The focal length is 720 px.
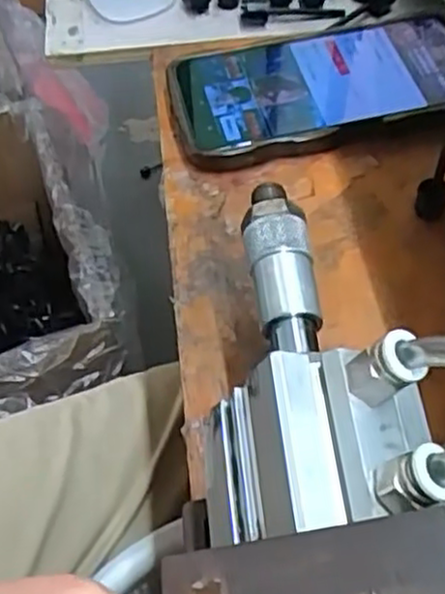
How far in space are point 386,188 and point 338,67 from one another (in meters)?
0.080

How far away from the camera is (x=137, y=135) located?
1.385 meters

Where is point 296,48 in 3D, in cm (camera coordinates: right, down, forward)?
(4.1, -13.7, 39.4)

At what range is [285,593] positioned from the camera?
0.552ft

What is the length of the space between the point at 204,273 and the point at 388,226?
9.2cm

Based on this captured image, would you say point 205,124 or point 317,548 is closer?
point 317,548

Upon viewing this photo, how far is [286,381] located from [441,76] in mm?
244

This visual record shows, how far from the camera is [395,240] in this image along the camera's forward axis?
343 mm

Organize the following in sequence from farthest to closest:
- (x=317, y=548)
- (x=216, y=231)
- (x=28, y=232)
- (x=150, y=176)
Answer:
(x=150, y=176) > (x=28, y=232) > (x=216, y=231) > (x=317, y=548)

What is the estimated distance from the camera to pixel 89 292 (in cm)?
64.6

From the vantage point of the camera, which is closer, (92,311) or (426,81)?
(426,81)

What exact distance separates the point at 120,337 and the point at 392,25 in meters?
0.343

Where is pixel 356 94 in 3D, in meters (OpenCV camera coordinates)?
(0.072, -0.109, 0.384)

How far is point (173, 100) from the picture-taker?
15.32 inches

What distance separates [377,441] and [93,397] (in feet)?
1.059

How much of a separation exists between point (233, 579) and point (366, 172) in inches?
9.49

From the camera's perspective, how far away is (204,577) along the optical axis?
0.576 feet

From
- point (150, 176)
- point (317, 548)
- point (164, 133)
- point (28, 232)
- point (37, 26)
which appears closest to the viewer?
point (317, 548)

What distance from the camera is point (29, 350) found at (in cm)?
60.7

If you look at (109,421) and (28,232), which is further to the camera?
(28,232)

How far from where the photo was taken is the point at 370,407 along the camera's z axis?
0.656ft

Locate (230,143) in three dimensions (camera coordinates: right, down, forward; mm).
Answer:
(4, -78, 363)

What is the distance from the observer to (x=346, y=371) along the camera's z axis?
20.4 cm
